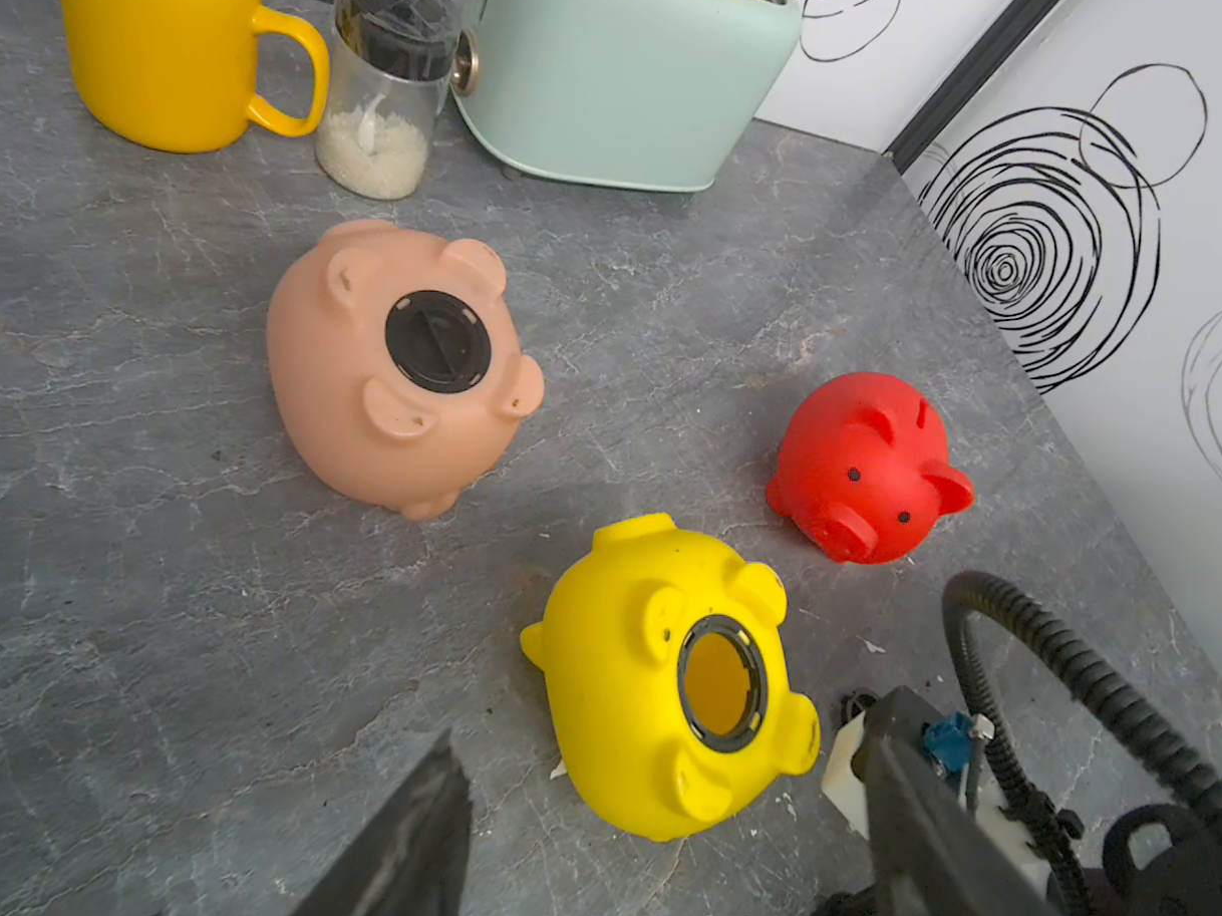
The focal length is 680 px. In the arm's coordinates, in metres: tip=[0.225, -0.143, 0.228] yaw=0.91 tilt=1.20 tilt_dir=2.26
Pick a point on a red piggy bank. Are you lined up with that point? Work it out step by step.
Red piggy bank: at (868, 483)
Going straight down, the gripper lands at: (367, 886)
Gap right in the image ≈ 0.213 m
Gap up in the image ≈ 0.178 m
Image right, in the arm's axes = (cos(yaw), sin(yaw)) = (cos(0.91), sin(0.91)) = (0.614, 0.790)
Image up, in the arm's axes = (-sin(yaw), cos(yaw)) = (-0.790, 0.614)
Move = gap right × image right + gap up × image up = 0.213 × (0.614, 0.790) + 0.178 × (-0.790, 0.614) = (-0.010, 0.278) m
New position = tip + move = (0.225, -0.143) + (-0.010, 0.278) = (0.215, 0.135) m
Distance to move = √((-0.010)² + 0.278²) = 0.278 m
Lined up (within 0.02 m)? 0.278 ≥ 0.02, so no
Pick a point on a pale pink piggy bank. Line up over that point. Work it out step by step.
Pale pink piggy bank: at (406, 382)
Going straight down, the gripper lands at: (367, 886)
Gap right in the image ≈ -0.040 m, ignoring height (the point only appears right of the landing spot because of the viewpoint)
Gap up in the image ≈ 0.145 m
Image right, in the arm's axes = (cos(yaw), sin(yaw)) = (cos(0.91), sin(0.91)) = (0.614, 0.790)
Image up, in the arm's axes = (-sin(yaw), cos(yaw)) = (-0.790, 0.614)
Move = gap right × image right + gap up × image up = -0.040 × (0.614, 0.790) + 0.145 × (-0.790, 0.614) = (-0.139, 0.057) m
New position = tip + move = (0.225, -0.143) + (-0.139, 0.057) = (0.086, -0.086) m
Distance to move = √((-0.139)² + 0.057²) = 0.150 m
Lined up to begin with (within 0.02 m)? 0.150 ≥ 0.02, so no
